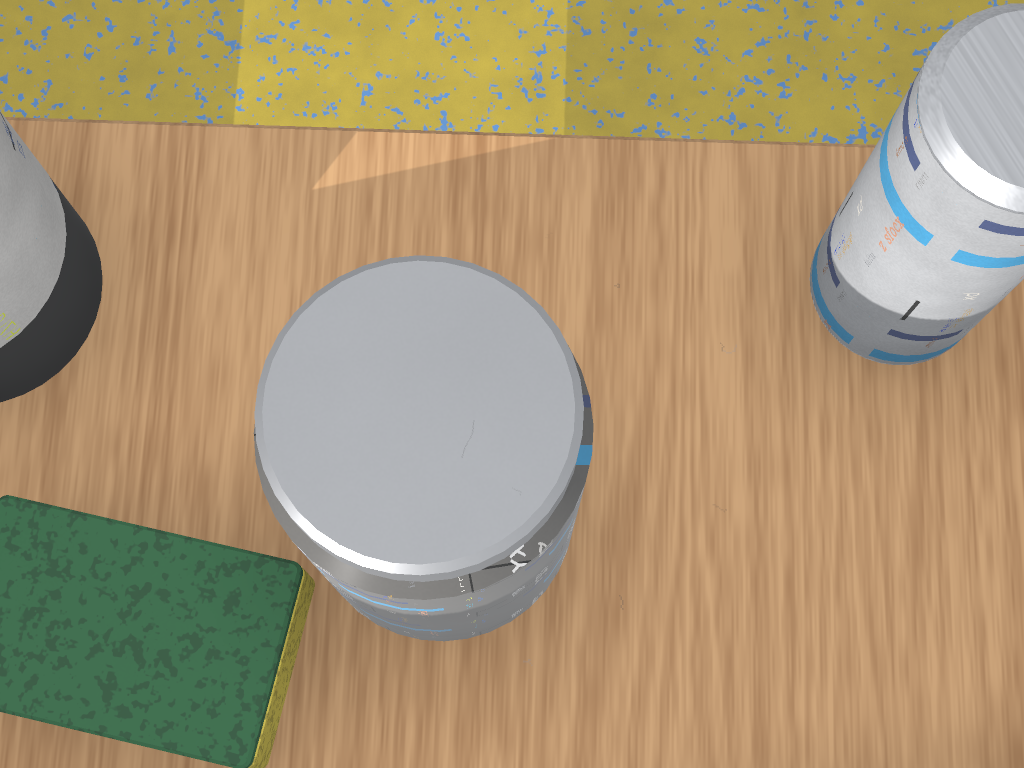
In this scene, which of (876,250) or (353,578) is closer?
(353,578)

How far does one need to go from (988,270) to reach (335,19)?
930 mm

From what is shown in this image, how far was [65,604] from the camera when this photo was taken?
40.5cm

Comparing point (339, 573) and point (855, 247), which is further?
point (855, 247)

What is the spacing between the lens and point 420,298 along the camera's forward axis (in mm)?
327

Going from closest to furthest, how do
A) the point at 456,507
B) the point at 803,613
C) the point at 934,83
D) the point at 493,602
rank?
the point at 456,507 → the point at 934,83 → the point at 493,602 → the point at 803,613

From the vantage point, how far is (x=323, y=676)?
0.43 m

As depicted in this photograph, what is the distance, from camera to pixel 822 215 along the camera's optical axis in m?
0.47

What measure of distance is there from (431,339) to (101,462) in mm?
168

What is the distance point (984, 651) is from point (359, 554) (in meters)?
0.22

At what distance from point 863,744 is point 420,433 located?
0.620ft

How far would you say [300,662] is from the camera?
0.43 meters

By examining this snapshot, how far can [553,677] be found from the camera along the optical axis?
433 millimetres

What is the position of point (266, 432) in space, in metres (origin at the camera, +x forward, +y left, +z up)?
(0.319, 0.053, -0.011)

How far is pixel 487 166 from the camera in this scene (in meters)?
0.47

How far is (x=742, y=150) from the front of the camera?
477 mm

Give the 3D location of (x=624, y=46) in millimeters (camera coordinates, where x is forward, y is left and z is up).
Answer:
(1212, -93, 278)
